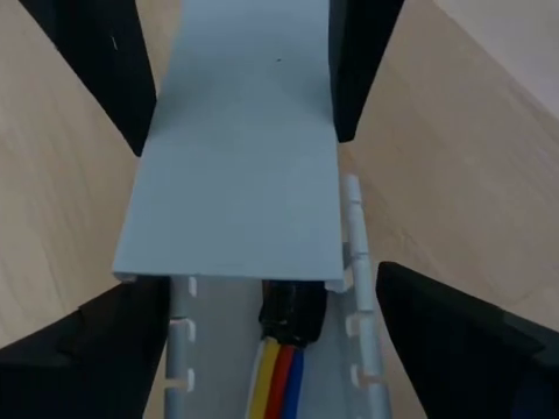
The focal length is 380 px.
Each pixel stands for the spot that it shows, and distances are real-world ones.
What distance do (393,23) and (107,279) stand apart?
12.6 centimetres

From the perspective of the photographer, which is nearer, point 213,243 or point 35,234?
point 213,243

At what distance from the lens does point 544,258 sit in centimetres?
14.6

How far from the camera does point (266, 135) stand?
3.89 inches

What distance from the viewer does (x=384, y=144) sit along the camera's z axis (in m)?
0.166

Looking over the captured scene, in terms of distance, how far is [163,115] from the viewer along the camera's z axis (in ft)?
0.330

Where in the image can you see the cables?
[280,375]

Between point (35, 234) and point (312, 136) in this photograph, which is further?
point (35, 234)

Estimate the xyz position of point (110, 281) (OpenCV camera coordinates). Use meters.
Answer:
(-0.065, 0.028, 0.139)

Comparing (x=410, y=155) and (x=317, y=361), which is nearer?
(x=317, y=361)

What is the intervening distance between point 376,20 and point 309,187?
0.122ft

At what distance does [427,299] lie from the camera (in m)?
0.086

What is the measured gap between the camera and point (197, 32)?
0.119 meters

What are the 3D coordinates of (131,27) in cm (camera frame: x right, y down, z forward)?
(-3.3, -4.0, 8.1)

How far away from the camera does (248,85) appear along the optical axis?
0.353ft

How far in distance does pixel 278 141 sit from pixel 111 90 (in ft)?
0.137

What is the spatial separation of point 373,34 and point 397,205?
0.090 metres

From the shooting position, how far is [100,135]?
16.6 centimetres
